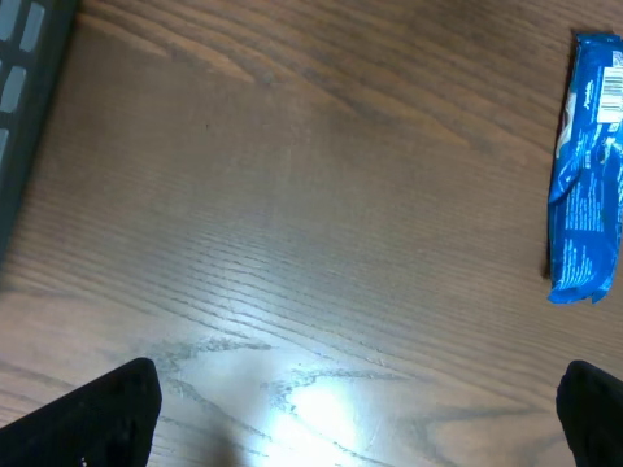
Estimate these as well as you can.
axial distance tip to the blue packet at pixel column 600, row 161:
0.218m
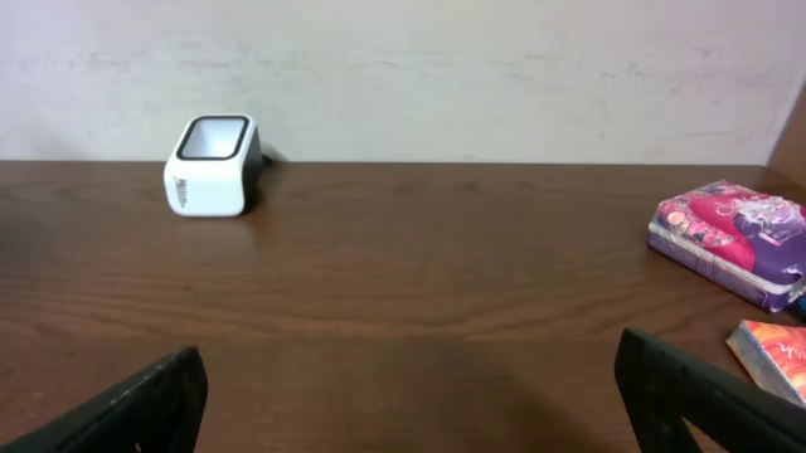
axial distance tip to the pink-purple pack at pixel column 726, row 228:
0.256m
